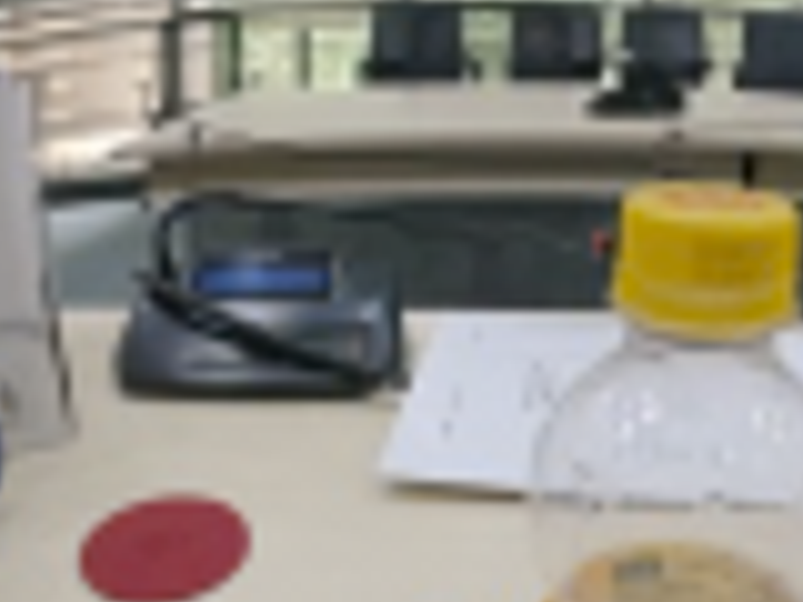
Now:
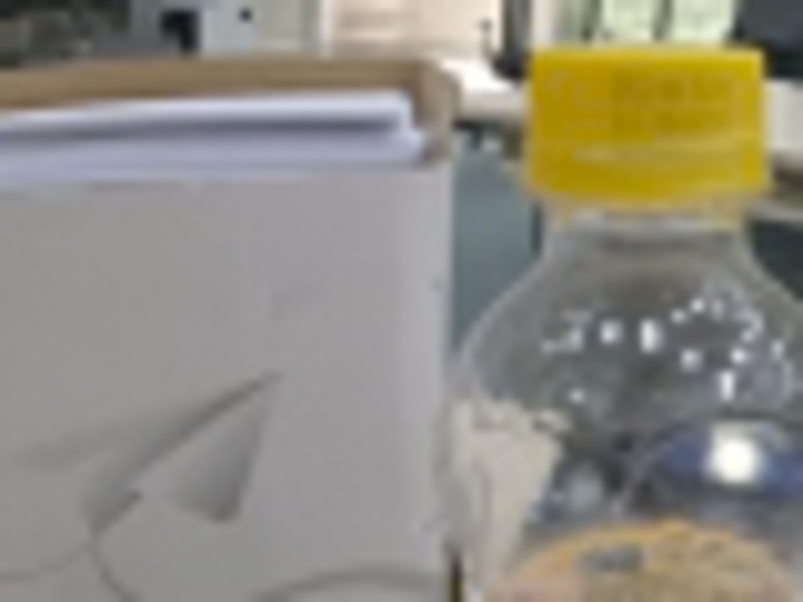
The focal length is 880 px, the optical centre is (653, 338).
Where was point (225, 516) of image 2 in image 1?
out of view
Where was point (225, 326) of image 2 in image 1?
out of view
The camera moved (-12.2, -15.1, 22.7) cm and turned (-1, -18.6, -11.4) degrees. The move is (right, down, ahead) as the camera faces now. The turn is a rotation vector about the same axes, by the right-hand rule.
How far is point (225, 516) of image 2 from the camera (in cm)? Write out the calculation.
Same point in image 1: out of view, so can't triangulate
Estimated depth ≈ 24.0 cm
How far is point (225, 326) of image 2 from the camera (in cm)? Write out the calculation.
Same point in image 1: out of view, so can't triangulate
Estimated depth ≈ 21.4 cm
